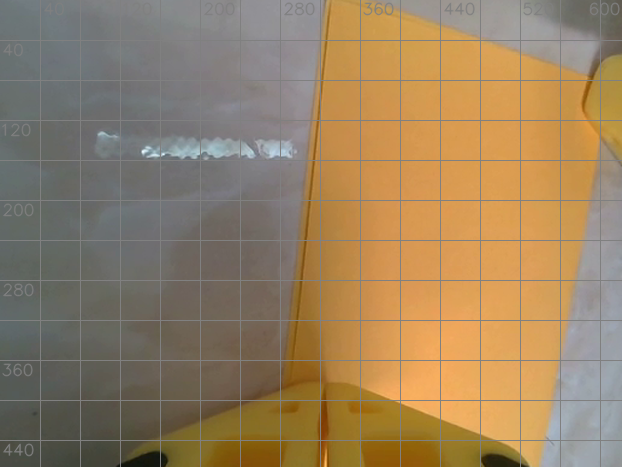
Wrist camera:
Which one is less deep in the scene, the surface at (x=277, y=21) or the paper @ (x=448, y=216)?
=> The surface at (x=277, y=21).
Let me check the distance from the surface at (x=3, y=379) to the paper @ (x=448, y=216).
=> Around 84 mm, point to point.
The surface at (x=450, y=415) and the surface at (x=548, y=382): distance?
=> 48 mm or so.
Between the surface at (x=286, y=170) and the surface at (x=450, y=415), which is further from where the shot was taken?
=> The surface at (x=450, y=415) is the more distant one.
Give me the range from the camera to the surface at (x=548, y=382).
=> Approximately 149 mm.
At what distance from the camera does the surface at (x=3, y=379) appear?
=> Depth: 61 mm.
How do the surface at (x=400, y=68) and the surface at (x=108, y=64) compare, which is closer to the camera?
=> That would be the surface at (x=108, y=64).
